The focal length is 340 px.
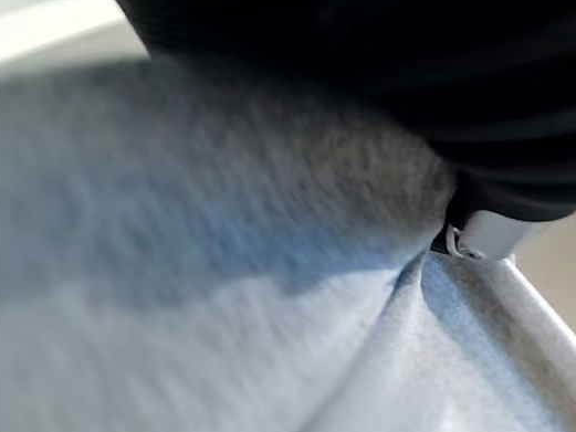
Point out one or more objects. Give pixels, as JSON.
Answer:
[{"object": "cloth", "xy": [270, 356]}]

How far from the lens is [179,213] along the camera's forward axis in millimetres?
74

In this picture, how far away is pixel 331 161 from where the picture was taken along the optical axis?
88mm

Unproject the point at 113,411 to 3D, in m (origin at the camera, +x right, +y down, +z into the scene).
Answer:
(-0.031, 0.035, 0.062)

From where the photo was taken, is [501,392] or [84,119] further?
[501,392]

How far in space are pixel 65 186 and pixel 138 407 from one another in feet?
0.144

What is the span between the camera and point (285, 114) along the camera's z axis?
8.4 cm

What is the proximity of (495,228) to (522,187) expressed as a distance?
0.021m

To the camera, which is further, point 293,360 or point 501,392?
point 501,392

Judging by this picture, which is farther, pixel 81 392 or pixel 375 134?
pixel 375 134

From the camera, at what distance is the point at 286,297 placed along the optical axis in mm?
85

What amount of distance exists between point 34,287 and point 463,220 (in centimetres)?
10.6

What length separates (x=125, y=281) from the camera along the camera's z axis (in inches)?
2.68

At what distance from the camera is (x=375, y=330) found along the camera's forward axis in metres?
0.099

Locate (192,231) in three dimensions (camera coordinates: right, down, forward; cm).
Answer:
(-2.0, 0.3, 7.5)

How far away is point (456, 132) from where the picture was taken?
7.0cm

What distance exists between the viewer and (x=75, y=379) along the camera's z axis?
0.061 m

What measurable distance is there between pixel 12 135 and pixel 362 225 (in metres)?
0.079
